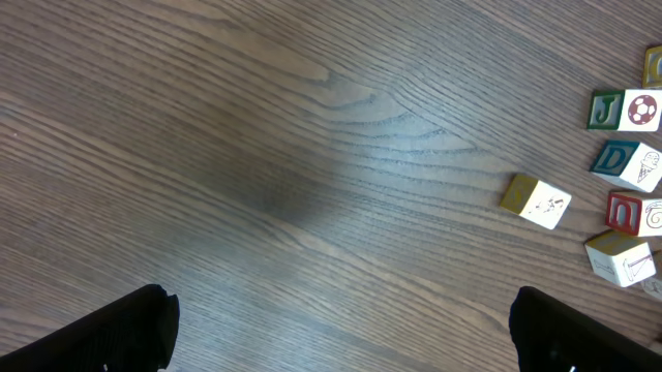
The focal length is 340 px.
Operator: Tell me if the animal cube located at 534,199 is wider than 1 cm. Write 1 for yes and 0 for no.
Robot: 1
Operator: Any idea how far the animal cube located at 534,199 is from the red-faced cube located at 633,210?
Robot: About 9.0 cm apart.
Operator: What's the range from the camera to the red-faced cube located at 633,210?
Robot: The depth is 26.4 cm.
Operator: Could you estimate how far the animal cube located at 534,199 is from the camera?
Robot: 25.0 cm or so.
